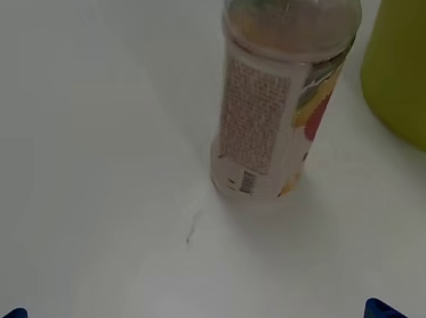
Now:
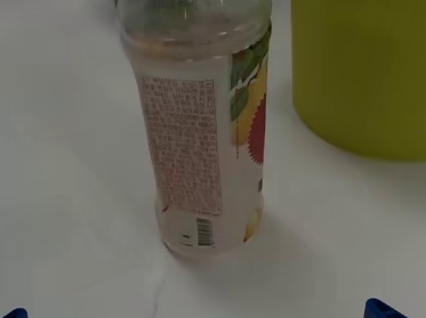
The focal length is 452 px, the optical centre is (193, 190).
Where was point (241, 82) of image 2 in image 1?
[314, 82]
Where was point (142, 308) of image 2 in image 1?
[181, 229]
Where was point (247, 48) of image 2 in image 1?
[327, 60]
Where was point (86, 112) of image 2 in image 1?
[166, 29]
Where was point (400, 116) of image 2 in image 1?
out of view
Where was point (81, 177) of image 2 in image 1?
[152, 97]
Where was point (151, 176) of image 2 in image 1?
[213, 111]
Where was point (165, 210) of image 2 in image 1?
[219, 156]
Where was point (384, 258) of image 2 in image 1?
[391, 239]
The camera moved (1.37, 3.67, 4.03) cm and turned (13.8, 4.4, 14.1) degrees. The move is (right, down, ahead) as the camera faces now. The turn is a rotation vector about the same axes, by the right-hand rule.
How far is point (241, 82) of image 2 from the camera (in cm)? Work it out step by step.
In image 1: (314, 82)
Lens distortion: small
Without the rotation = (314, 82) rotated by (-13.8, -4.4, -14.1) degrees = (259, 172)
Parallax in y = 172 - 82 = 90 px
Pixels from centre = 172 - 190 = -18 px
Depth = (focal length · move down - pixels from centre · move ahead) / parallax = (452 · 3.67 - (-18) · 4.03) / 90 = (1658.84 - (-72.54)) / 90 = 1731.38 / 90 = 19.2 cm
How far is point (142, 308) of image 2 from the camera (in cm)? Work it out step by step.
In image 1: (181, 229)
Lens distortion: small
Without the rotation = (181, 229) rotated by (-13.8, -4.4, -14.1) degrees = (169, 349)
Parallax in y = 349 - 308 = 41 px
Pixels from centre = 349 - 190 = 159 px
Depth = (focal length · move down - pixels from centre · move ahead) / parallax = (452 · 3.67 - 159 · 4.03) / 41 = (1658.84 - 640.77) / 41 = 1018.07 / 41 = 24.8 cm
